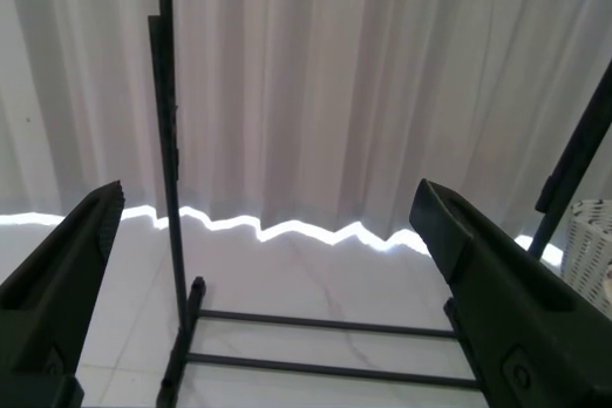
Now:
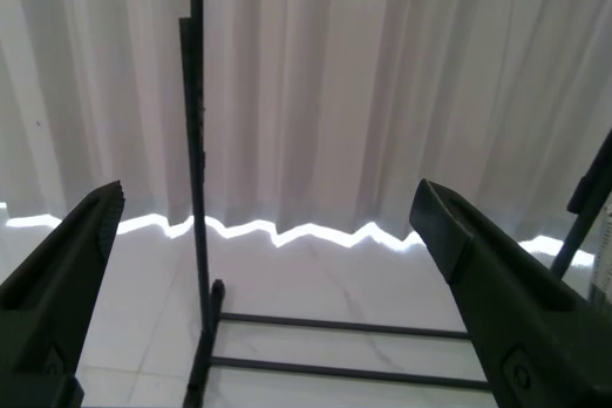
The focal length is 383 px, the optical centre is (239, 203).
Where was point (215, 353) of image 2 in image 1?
[192, 349]
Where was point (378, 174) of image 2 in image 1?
[361, 173]
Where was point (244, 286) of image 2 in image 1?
[224, 284]
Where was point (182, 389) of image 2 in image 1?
[157, 385]
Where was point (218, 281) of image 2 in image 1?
[199, 279]
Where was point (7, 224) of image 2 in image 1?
out of view
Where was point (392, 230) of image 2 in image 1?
[375, 229]
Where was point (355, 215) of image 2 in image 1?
[338, 213]
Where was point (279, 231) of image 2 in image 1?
[263, 227]
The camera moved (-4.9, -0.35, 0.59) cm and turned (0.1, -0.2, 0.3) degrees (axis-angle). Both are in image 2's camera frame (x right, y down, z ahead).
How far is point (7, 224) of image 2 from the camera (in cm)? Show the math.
Same point in image 1: out of view, so can't triangulate
Depth ≈ 131.7 cm
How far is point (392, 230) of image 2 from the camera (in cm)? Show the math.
Same point in image 1: (375, 229)
Lens distortion: small
Corrected for the turn = (375, 229) rotated by (-0.1, 0.2, -0.3) degrees = (377, 229)
Shift in x = 377 - 392 = -15 px
Pixels from centre = 377 - 239 = 138 px
Depth = (focal length · move right - pixels from centre · move ahead) / shift = (383 · (-4.9) - 138 · 0.59) / (-15) = (-1876.7 - 81.42) / (-15) = -1958.12 / (-15) = 130.5 cm
